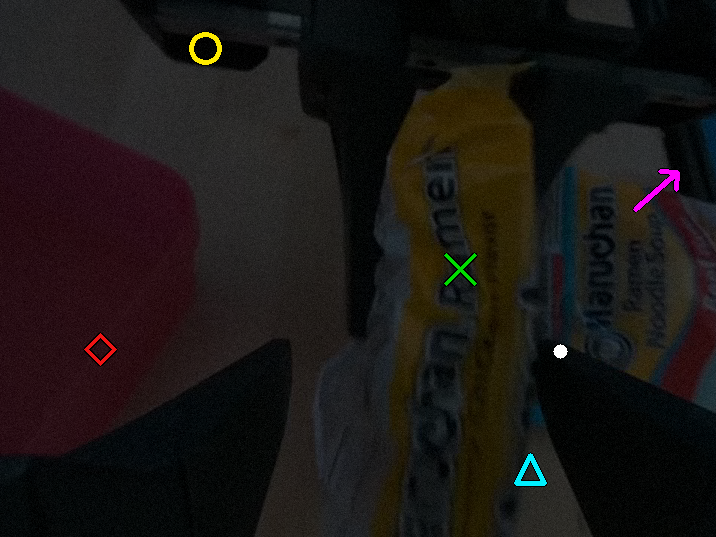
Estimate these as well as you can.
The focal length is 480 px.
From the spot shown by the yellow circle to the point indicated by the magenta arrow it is 29.5 cm.
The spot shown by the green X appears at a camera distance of 9.5 cm.
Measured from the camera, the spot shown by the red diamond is 15.0 cm away.
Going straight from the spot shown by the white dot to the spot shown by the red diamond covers 13.2 cm.
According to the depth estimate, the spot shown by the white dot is 9.7 cm from the camera.
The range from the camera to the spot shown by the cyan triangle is 21.5 cm.
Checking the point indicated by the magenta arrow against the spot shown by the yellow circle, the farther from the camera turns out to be the point indicated by the magenta arrow.
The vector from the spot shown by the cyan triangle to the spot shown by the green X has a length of 16.1 cm.
